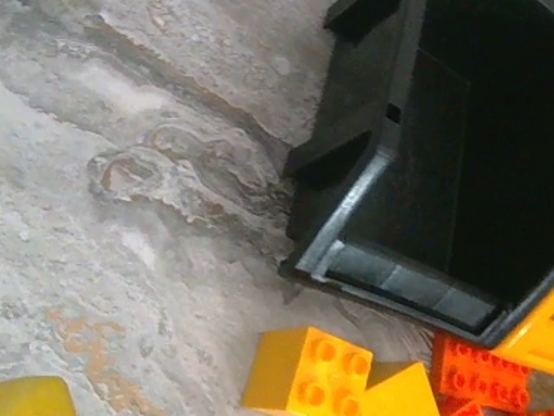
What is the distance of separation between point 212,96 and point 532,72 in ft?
0.585

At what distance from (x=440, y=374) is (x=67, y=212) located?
187 millimetres

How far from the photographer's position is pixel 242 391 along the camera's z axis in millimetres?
244

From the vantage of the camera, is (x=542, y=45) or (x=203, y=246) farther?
(x=542, y=45)

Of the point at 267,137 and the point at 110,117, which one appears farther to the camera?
the point at 267,137

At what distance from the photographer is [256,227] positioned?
26.4 centimetres

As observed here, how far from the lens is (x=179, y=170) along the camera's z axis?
0.830ft

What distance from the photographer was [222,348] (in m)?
0.244

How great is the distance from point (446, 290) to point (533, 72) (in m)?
0.142

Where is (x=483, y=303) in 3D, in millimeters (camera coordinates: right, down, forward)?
(95, 44, 261)

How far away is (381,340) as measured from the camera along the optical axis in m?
0.283

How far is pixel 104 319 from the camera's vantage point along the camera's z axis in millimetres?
225

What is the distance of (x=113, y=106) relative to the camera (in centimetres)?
24.6

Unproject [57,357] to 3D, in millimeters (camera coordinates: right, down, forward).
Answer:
(-75, 52, 215)

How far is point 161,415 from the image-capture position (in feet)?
0.745

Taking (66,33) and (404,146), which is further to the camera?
(404,146)

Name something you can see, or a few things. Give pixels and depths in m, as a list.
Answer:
- black bin [453, 145]: 0.335 m
- yellow brick [311, 376]: 0.216 m

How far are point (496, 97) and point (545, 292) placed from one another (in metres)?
0.127
